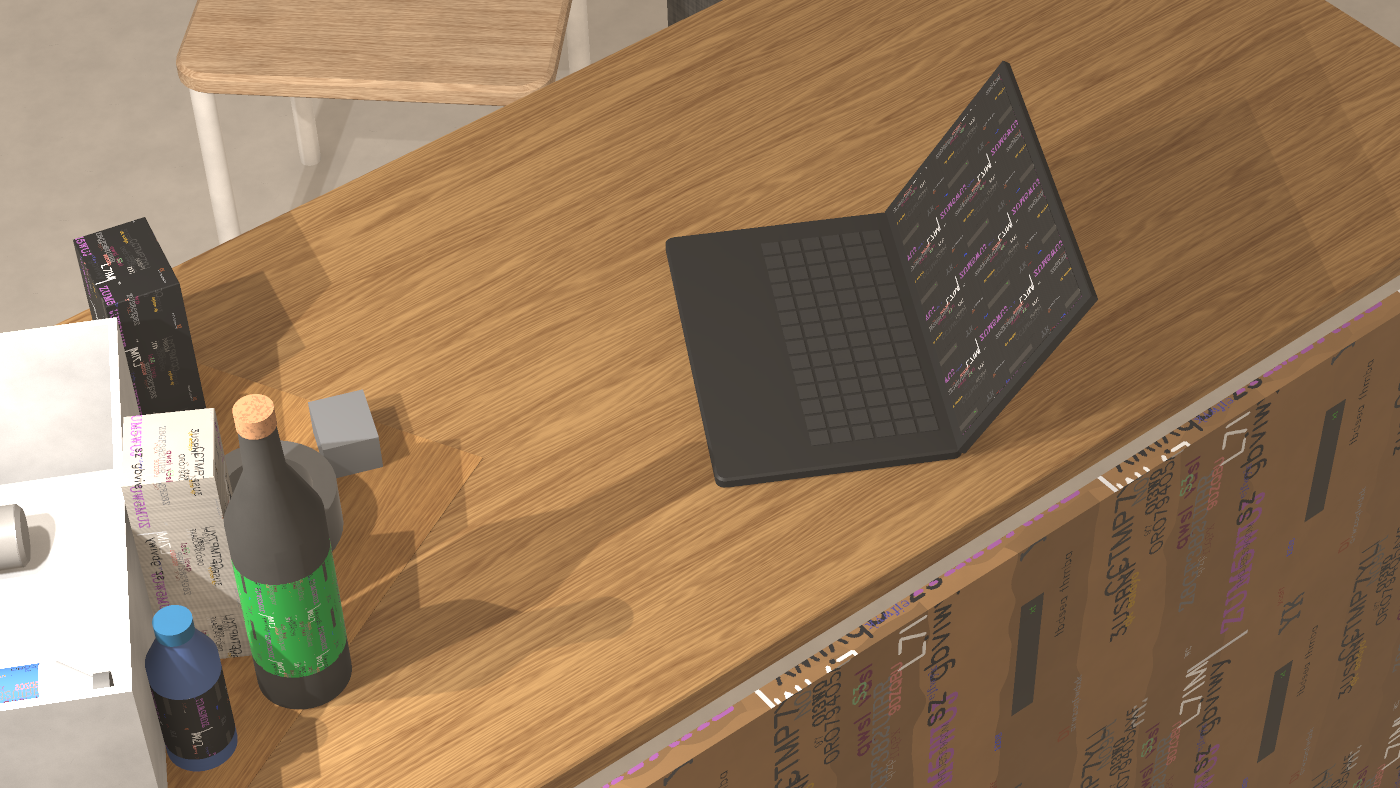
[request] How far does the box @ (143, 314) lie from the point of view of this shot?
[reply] 2.31 m
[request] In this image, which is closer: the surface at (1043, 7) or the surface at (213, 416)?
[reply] the surface at (213, 416)
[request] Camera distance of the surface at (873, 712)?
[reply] 2.11 m
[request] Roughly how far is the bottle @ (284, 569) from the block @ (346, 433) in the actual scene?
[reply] 0.30 m
